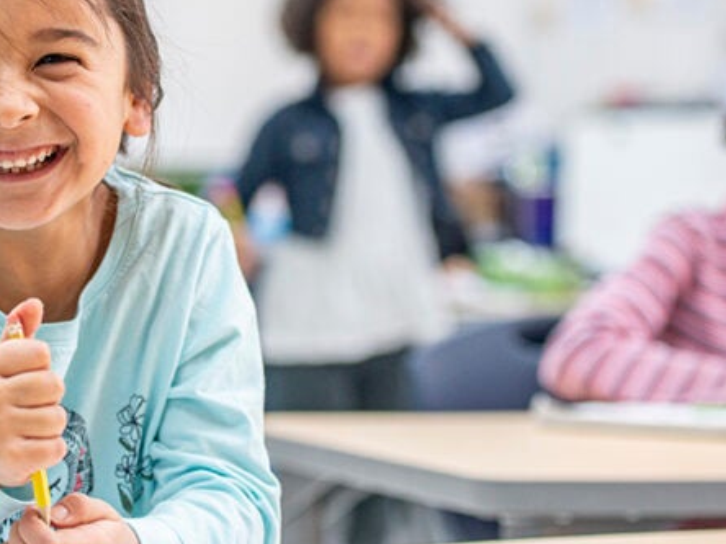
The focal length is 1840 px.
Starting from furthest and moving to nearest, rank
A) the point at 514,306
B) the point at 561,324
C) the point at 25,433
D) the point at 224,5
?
the point at 224,5
the point at 514,306
the point at 561,324
the point at 25,433

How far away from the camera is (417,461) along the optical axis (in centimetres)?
184

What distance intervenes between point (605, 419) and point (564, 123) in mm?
4474

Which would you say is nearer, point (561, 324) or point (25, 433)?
point (25, 433)

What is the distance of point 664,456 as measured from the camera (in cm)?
194

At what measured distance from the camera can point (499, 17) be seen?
6599mm

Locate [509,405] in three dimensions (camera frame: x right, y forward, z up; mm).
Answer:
(205, 2632, -189)

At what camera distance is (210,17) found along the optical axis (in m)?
6.38

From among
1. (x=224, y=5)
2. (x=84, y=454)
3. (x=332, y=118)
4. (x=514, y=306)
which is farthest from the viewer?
(x=224, y=5)

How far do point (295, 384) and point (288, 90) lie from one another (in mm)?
3064

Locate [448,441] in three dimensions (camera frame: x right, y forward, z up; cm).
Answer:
(9, 206, -19)

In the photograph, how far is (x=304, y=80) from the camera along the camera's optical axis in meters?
6.32

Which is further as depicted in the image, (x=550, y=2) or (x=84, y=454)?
(x=550, y=2)

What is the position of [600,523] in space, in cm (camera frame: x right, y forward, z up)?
(27, 217, -29)

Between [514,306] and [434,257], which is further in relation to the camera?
[514,306]

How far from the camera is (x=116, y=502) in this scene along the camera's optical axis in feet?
4.28

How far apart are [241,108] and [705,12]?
5.68ft

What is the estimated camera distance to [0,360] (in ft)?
3.25

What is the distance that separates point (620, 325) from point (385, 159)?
137 centimetres

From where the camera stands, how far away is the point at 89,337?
1.29 m

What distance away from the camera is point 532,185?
21.4 ft

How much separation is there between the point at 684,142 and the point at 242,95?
1610 millimetres

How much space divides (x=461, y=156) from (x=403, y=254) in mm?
2858
